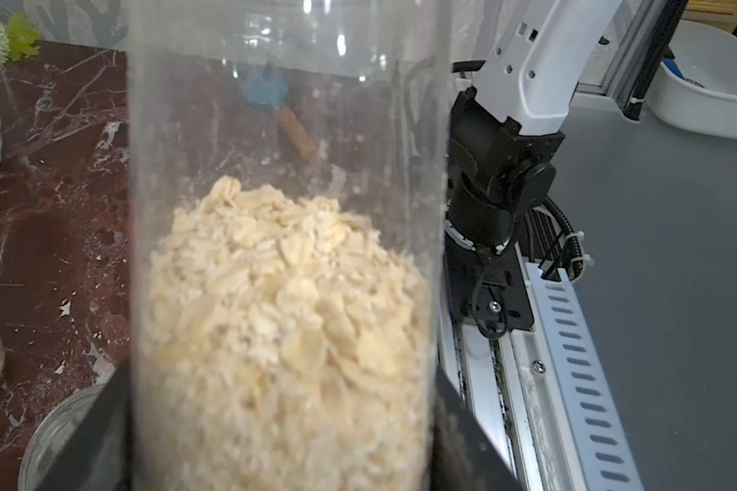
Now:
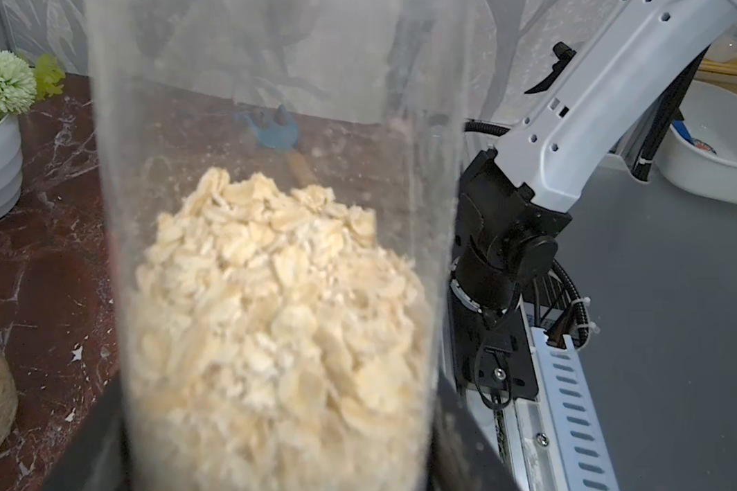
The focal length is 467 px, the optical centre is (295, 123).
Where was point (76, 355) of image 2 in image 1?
[64, 310]
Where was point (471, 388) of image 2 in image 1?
[467, 323]
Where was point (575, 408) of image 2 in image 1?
[571, 336]
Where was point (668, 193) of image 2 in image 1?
[660, 131]
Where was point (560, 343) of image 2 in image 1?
[555, 276]
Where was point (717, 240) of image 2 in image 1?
[709, 173]
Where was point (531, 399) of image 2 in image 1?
[527, 329]
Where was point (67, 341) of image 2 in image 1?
[54, 297]
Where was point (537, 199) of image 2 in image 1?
[525, 130]
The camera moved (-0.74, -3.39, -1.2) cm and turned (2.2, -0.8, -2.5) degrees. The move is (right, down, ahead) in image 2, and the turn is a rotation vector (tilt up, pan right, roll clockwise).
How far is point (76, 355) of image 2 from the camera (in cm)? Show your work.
Match in image 1: (64, 310)
Lens distortion: small, but non-square pixels can throw off triangulation
Depth by eye ~ 40.9 cm
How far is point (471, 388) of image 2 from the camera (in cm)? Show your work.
Match in image 1: (467, 323)
Lens distortion: small, but non-square pixels can throw off triangulation
Depth by eye ~ 41.5 cm
